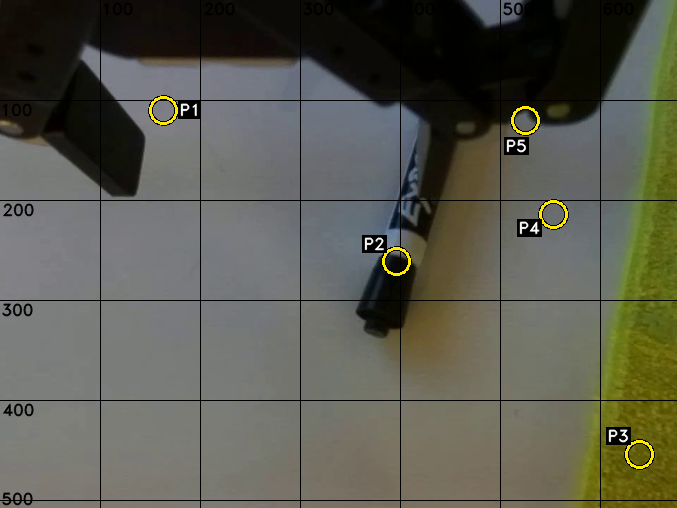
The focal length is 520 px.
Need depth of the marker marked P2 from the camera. That's 193 mm.
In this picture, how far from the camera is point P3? It's roughly 174 mm from the lens.
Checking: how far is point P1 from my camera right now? The depth is 243 mm.
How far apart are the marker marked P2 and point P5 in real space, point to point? Close to 104 mm.
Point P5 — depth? That's 238 mm.
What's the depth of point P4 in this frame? 217 mm.
